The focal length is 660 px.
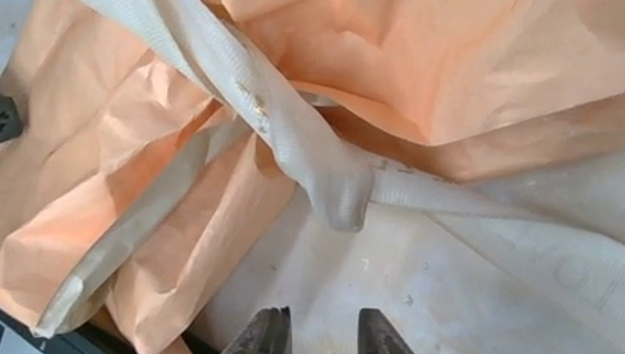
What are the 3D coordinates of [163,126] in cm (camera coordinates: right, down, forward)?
(-3.7, -1.2, 16.8)

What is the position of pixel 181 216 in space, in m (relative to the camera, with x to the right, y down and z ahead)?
(-0.034, 0.011, 0.175)

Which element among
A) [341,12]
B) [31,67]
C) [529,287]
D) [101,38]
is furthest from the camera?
[31,67]

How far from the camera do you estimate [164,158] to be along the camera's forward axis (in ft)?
0.557

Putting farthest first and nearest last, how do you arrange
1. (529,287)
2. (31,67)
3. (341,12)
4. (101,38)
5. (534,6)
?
1. (31,67)
2. (101,38)
3. (529,287)
4. (341,12)
5. (534,6)

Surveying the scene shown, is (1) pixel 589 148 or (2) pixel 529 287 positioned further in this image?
(2) pixel 529 287

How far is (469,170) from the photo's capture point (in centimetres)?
17.1

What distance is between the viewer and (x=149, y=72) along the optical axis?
0.170 meters

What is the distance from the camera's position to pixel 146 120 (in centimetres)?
16.8

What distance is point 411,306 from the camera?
19.5 cm

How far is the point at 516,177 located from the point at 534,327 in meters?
0.042

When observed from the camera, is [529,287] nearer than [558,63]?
No

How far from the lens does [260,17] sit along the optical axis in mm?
157

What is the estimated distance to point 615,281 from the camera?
169 millimetres

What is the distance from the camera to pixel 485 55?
0.138 m

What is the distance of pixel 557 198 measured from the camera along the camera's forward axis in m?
0.177

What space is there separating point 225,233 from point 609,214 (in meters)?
0.102

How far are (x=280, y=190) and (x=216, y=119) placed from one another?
0.104ft

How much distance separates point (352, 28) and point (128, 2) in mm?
53

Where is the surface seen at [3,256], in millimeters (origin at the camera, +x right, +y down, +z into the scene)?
(-81, 21, 174)

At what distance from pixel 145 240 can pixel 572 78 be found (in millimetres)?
112
